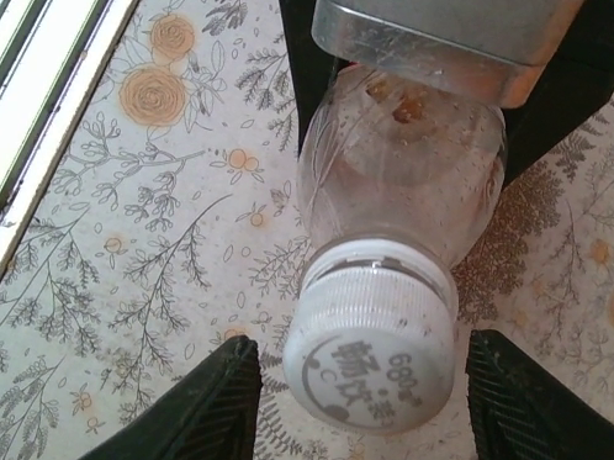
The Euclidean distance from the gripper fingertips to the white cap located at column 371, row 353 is 13 millimetres.
